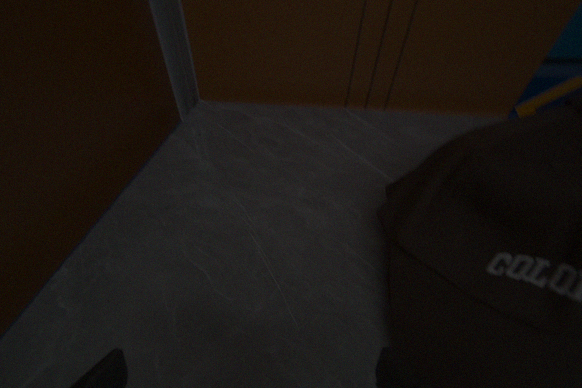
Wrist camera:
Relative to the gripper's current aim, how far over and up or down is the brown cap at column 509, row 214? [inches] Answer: 7.2 in right, then 0.2 in up
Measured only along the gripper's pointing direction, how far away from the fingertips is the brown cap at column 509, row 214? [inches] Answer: 4.0 in
